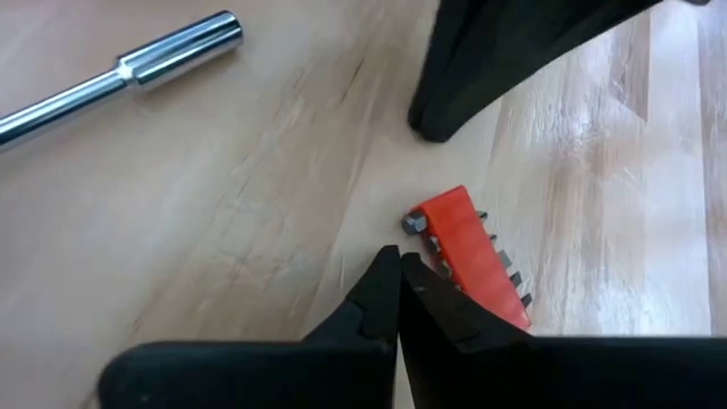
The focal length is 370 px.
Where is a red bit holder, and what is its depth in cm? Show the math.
Pixel: (445, 219)
Edges: (428, 201), (525, 306)
Span in the image = √((525 - 428)² + (306 - 201)²) = 143 px
True span ≈ 4.6 cm
Distance = focal length × true span / span in the image = 370 × 4.6 / 143 = 11.9 cm
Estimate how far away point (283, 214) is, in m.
0.10
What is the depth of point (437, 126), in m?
0.12
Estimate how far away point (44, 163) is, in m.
0.08
